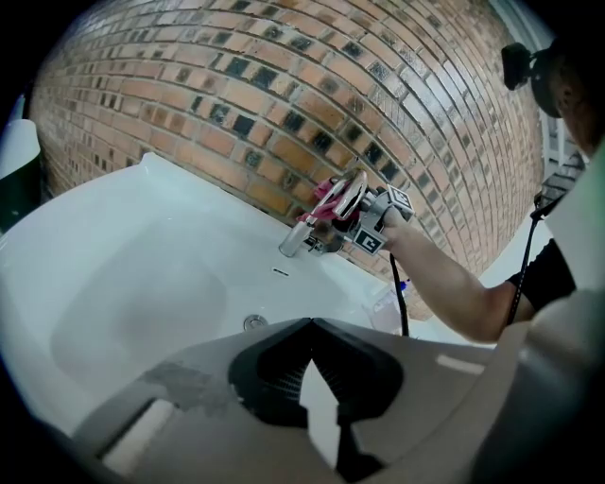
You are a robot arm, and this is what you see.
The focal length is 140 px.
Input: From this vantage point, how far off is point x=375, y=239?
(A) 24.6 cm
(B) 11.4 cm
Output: (A)
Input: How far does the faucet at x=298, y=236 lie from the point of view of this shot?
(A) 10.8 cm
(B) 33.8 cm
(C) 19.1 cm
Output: (B)
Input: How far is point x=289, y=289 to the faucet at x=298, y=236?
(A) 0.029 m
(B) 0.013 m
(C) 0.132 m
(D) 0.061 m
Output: (C)
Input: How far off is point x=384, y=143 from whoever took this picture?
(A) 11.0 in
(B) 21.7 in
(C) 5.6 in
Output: (A)
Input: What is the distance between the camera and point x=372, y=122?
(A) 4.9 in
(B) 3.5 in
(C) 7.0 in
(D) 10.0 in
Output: (D)
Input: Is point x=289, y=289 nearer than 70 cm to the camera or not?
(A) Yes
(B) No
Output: (A)
